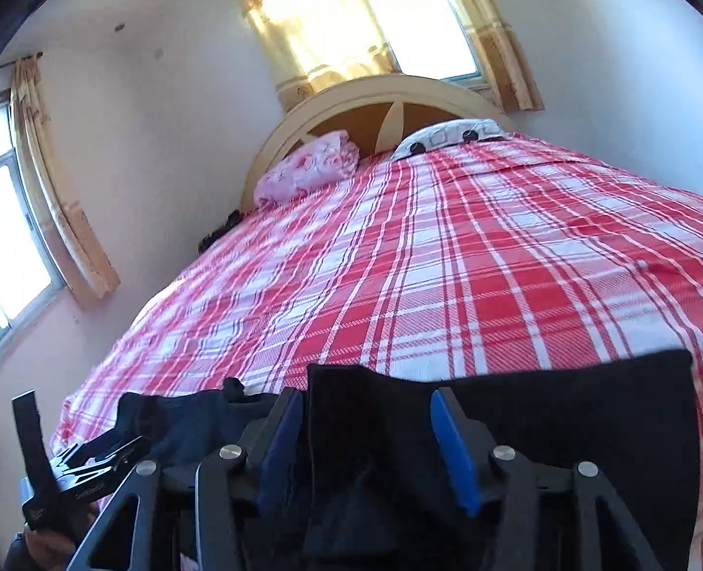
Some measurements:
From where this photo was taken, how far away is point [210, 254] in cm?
111.8 centimetres
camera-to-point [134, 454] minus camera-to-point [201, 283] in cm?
-57.9 centimetres
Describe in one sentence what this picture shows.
A bedroom with curtained windows and a bed with a red and white plaid cover and pillows, with black fabric at the near edge in front of black gripper fingers.
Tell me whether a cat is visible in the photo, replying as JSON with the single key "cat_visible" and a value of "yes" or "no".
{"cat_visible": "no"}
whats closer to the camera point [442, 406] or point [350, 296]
point [442, 406]
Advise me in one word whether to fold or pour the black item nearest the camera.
Fold
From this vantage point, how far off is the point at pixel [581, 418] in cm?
10.9 centimetres
